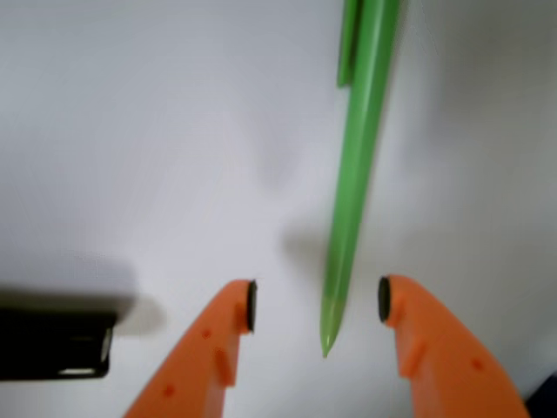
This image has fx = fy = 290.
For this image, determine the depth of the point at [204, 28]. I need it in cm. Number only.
6.2
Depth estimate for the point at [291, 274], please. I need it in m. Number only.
0.096
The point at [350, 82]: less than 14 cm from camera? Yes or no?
Yes
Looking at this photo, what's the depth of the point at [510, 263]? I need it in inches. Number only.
4.5
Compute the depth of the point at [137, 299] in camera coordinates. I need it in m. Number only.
0.088
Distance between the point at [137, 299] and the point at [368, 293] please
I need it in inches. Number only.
3.0
